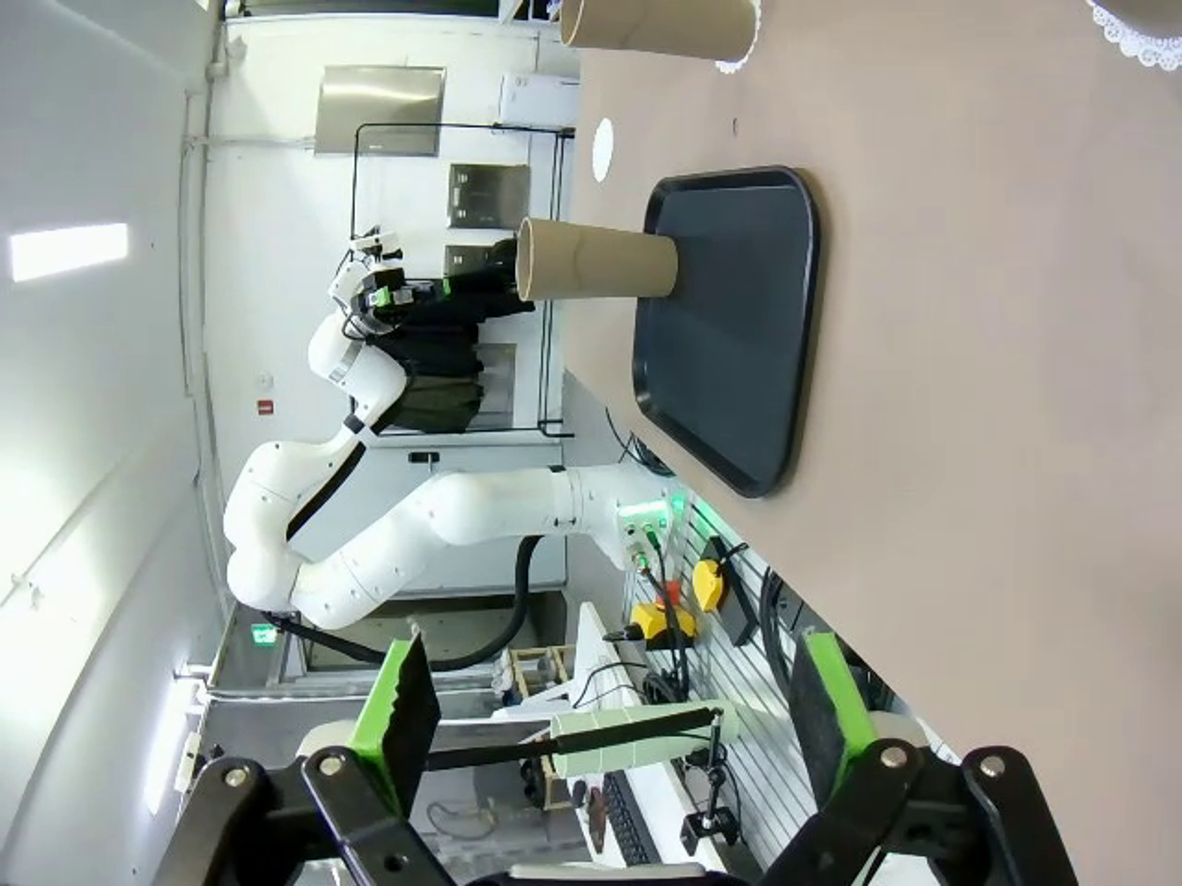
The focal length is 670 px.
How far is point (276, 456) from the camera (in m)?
1.003
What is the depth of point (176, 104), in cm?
293.9
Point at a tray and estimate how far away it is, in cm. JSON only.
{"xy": [721, 349], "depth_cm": 59.2}
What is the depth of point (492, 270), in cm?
403.6
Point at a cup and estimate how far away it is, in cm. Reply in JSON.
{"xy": [564, 259], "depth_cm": 62.8}
